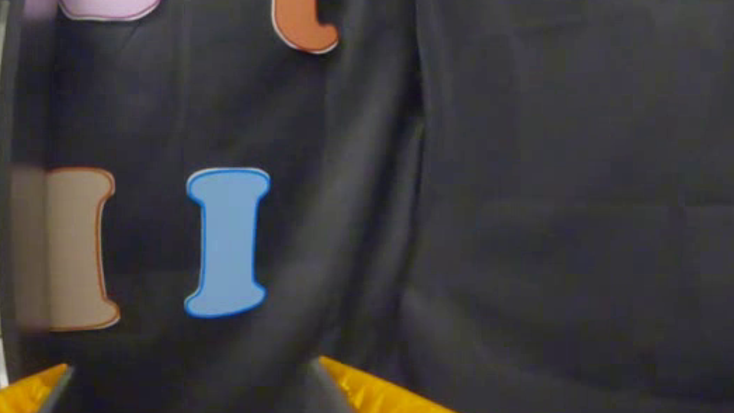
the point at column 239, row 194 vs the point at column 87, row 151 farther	The point at column 239, row 194.
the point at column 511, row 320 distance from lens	31.6 inches.
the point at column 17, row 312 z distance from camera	10.5 inches.
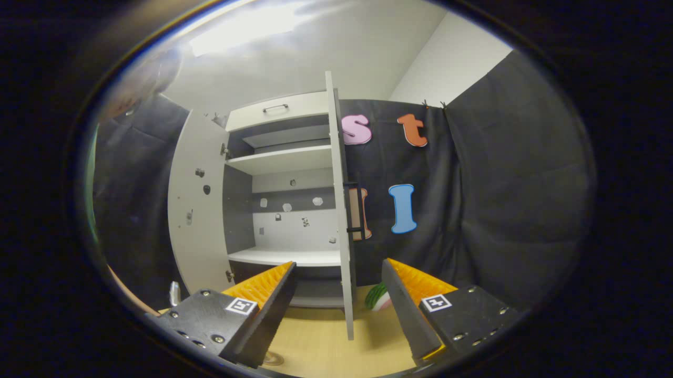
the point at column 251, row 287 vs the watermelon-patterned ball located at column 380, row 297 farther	The watermelon-patterned ball located at column 380, row 297.
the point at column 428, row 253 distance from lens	33.0 inches.
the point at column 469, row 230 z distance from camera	29.2 inches.
